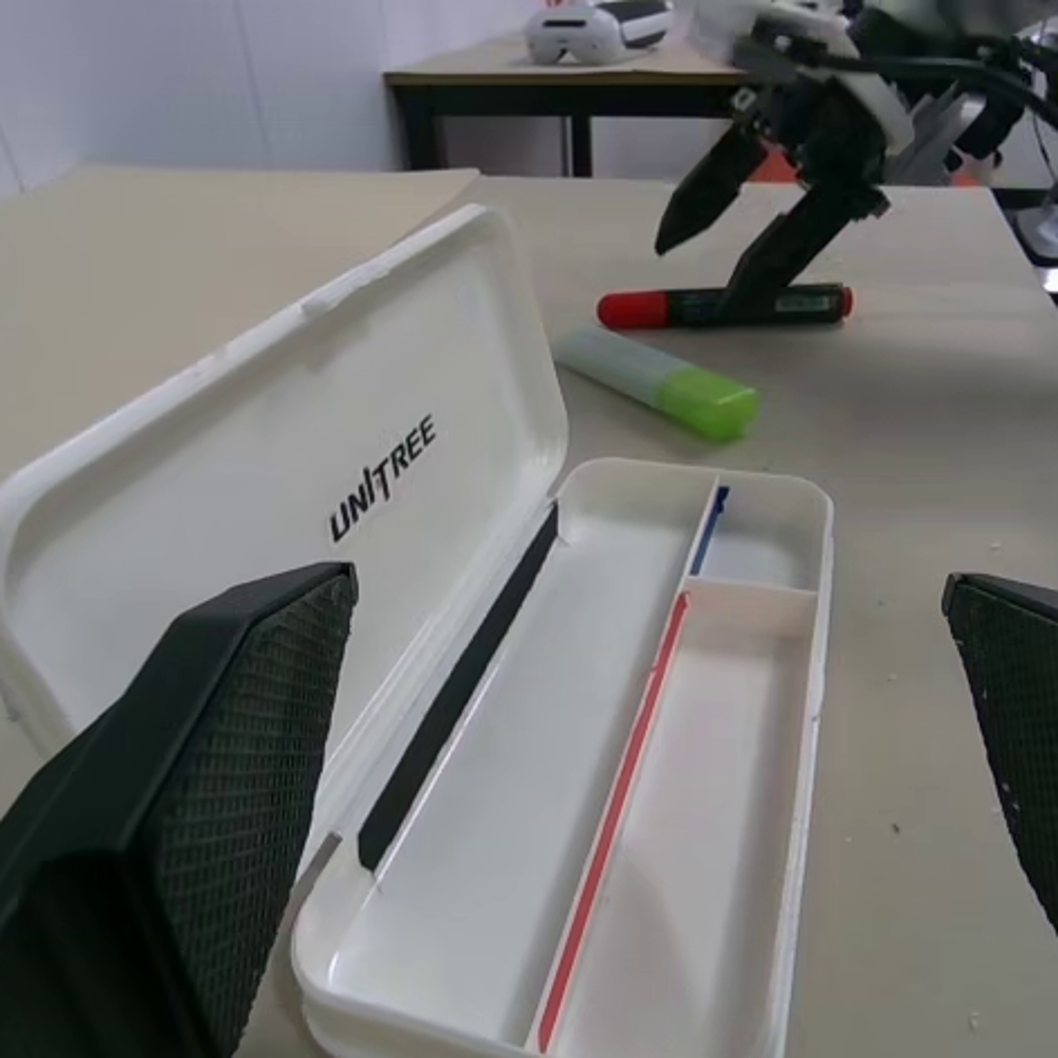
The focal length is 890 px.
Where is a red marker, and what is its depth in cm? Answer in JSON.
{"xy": [808, 303], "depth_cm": 42.5}
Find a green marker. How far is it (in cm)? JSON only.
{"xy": [689, 393], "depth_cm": 34.2}
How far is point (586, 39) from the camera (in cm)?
106.8
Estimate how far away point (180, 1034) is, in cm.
6.4
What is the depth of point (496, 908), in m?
0.17
